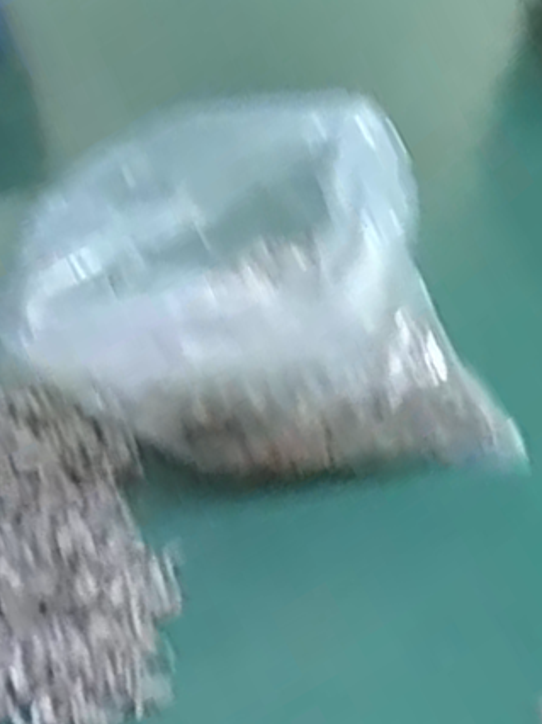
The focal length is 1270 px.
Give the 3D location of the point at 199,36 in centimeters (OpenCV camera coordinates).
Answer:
(-6.9, -31.7, 128.1)

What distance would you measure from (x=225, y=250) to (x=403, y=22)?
103.0cm

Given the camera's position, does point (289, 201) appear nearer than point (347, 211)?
No

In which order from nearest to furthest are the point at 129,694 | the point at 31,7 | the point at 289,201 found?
the point at 129,694, the point at 289,201, the point at 31,7

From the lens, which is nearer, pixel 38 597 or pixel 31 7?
pixel 38 597

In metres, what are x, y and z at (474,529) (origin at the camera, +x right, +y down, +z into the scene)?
(0.074, 0.060, 0.455)

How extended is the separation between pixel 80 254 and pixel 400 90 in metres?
1.168

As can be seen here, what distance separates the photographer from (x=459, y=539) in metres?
0.453

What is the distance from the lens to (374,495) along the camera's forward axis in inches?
18.63

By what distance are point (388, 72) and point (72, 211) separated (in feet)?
3.661

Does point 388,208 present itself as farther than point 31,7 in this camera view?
No

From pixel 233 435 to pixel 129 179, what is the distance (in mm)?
109

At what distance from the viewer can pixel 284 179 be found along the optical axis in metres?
0.525

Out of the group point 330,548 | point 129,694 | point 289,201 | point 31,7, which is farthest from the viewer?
point 31,7

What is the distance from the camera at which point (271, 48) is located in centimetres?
136.2

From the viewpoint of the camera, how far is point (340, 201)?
0.439 meters

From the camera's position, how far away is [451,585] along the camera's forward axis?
1.444ft

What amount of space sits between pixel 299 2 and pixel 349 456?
944mm

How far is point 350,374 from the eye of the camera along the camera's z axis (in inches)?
18.22

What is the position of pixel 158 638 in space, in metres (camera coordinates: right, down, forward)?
(-0.039, 0.095, 0.434)

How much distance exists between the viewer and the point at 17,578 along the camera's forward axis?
44.5cm

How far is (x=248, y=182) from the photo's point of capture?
0.524 meters

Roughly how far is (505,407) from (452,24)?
1.144 m
